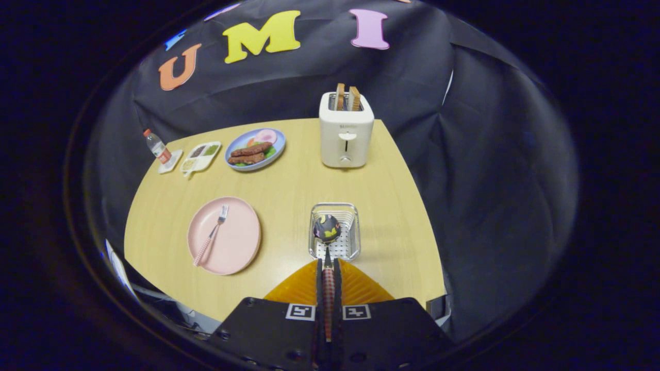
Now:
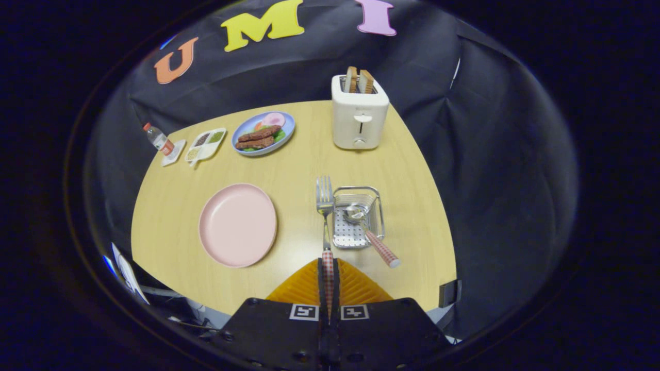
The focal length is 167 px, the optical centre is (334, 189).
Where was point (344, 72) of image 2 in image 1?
[334, 89]
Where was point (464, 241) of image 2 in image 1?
[458, 257]
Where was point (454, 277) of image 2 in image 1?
[441, 292]
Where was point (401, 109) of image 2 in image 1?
[395, 126]
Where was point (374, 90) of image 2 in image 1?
[361, 108]
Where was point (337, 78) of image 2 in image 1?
[327, 95]
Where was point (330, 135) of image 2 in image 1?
[318, 152]
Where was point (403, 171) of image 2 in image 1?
[390, 188]
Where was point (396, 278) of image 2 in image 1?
hidden
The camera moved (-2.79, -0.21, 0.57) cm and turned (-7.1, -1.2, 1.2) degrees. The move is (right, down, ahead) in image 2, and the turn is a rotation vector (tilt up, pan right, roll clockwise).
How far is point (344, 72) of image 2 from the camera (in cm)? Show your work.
In image 1: (334, 89)
Lens distortion: too large to triangulate
Depth ~ 53.0 cm
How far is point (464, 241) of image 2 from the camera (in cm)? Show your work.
In image 1: (458, 257)
Lens distortion: too large to triangulate
Depth ~ 70.5 cm
